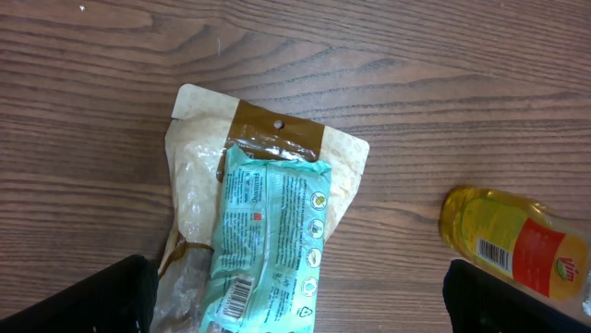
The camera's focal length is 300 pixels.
tool-frame planar end effector move to the teal packet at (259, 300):
Left: 0.023 m, down: 0.093 m.
measured fingertip distance to the bottle:
0.199 m.
